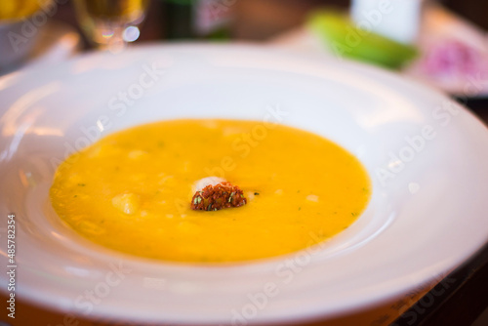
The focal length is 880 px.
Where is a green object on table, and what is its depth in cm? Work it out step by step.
Pixel: (358, 41)
Edge pixels: (307, 20), (408, 61)
Apparent span = √((408 - 307)² + (61 - 20)²) = 109 px
Actual span ≈ 7.7 cm
Distance = focal length · actual span / apparent span = 880 · 7.7 / 109 = 62.2 cm
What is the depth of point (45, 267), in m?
0.361
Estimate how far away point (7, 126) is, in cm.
46.2
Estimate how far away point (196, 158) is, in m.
0.480
